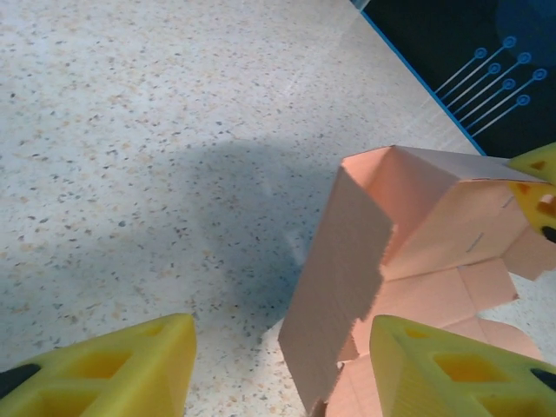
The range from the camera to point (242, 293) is 7.1 inches.
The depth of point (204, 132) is 9.1 inches.
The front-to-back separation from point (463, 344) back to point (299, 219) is 6.5 inches.
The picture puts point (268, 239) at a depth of 8.3 inches.
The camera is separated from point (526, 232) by 10.2 inches.
